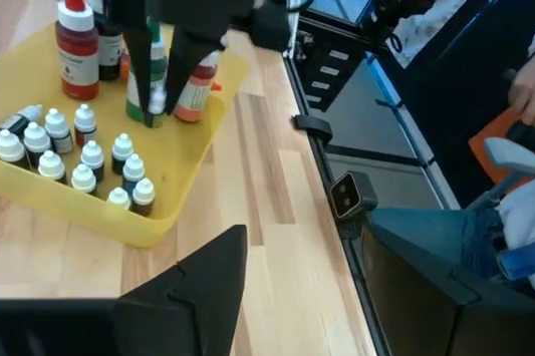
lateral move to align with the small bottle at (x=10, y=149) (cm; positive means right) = -22.0
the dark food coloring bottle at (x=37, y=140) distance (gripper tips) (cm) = 26.5
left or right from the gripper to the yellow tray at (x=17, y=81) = left
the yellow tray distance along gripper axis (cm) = 20.8
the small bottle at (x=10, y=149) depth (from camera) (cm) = 25.3
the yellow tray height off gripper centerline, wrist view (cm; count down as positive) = -4.3
